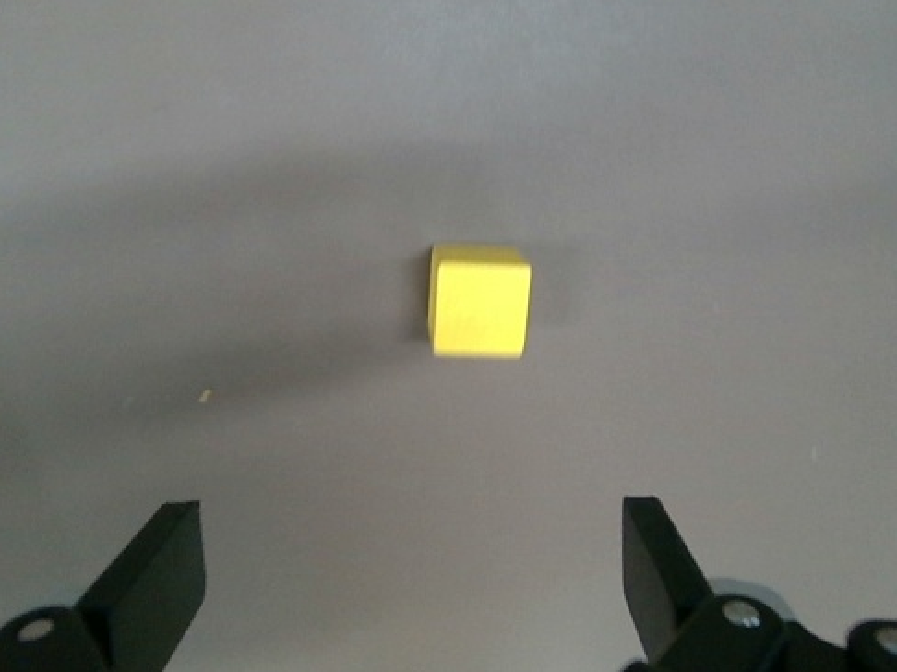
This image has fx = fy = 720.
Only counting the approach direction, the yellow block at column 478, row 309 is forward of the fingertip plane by 0.213 metres.
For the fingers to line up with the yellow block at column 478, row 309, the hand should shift 0.022 metres right.
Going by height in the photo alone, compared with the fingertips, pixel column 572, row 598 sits lower.
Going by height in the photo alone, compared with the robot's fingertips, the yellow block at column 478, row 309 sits higher.
